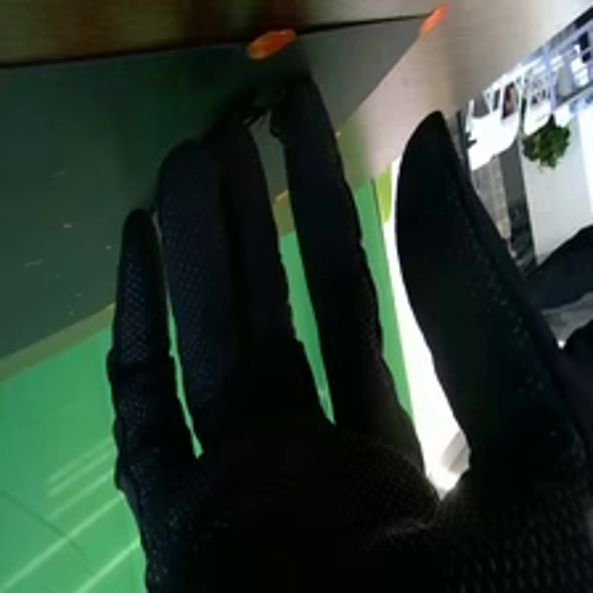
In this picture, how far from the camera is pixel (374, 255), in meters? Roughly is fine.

~1.13 m

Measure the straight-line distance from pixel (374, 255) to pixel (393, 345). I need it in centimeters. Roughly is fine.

~23 cm

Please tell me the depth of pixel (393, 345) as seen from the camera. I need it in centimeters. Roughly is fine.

~119 cm

